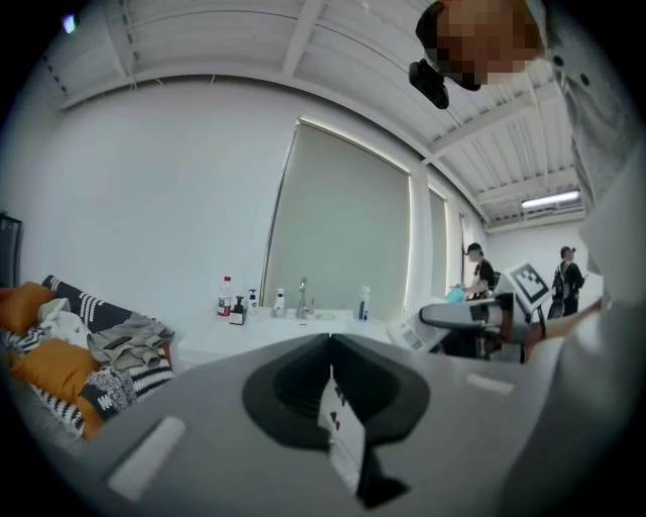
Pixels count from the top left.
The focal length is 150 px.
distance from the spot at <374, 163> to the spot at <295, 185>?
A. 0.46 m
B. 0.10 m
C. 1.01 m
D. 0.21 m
C.
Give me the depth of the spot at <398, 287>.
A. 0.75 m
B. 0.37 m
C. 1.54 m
C.
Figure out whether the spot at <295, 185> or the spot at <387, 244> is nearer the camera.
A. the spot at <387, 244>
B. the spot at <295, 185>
B.
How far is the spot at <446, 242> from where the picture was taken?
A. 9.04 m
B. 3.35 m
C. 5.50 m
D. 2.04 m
D.
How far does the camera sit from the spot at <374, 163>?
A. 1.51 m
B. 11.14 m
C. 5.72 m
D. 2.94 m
A.
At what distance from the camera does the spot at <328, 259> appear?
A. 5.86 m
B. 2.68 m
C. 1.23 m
C.
